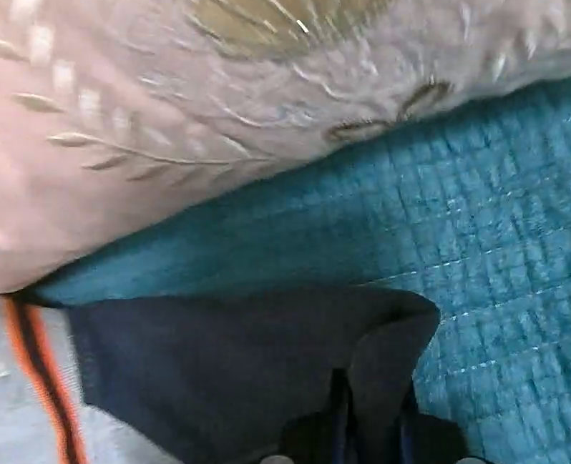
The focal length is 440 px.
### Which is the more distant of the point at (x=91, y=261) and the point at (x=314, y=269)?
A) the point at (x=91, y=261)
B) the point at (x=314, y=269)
A) the point at (x=91, y=261)

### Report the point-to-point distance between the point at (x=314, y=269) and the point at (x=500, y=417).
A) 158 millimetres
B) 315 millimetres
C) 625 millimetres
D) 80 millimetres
D) 80 millimetres

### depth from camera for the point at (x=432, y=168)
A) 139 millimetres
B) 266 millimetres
A) 139 millimetres

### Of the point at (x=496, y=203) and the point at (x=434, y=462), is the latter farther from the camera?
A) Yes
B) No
B) No

